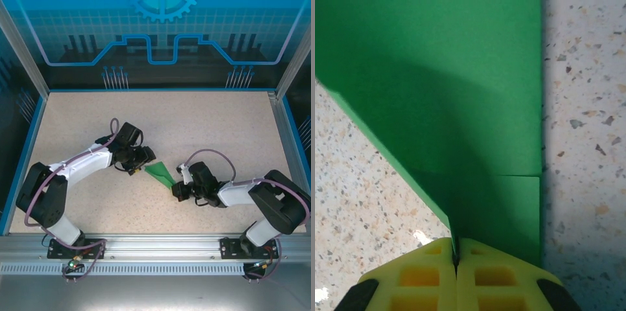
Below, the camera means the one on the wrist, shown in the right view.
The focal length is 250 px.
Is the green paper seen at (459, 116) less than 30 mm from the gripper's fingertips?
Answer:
no
